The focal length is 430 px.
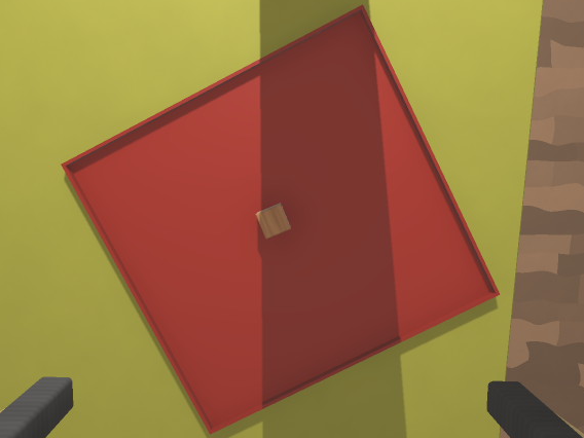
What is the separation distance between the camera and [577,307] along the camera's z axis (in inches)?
43.38

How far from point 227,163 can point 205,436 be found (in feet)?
0.913

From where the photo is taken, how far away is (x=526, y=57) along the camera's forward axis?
404 millimetres

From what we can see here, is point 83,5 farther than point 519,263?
No

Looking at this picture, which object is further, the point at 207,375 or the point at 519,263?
the point at 519,263

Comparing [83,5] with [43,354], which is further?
[43,354]

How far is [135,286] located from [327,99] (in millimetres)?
259

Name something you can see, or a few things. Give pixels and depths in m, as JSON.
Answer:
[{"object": "block", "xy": [272, 220], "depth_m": 0.386}, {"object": "tray", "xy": [336, 195], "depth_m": 0.410}]

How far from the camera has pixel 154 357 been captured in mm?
425

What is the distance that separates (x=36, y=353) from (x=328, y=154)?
0.353m

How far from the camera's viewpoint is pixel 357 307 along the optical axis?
421 mm

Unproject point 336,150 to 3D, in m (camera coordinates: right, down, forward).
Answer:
(0.042, -0.065, 0.405)

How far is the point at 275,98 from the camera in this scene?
0.399 meters

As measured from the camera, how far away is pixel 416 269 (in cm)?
41.9

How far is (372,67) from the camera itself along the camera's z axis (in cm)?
39.8

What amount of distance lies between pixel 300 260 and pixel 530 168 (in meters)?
0.882

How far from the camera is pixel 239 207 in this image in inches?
16.09

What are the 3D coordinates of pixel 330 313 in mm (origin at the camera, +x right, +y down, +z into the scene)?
(38, 93, 421)
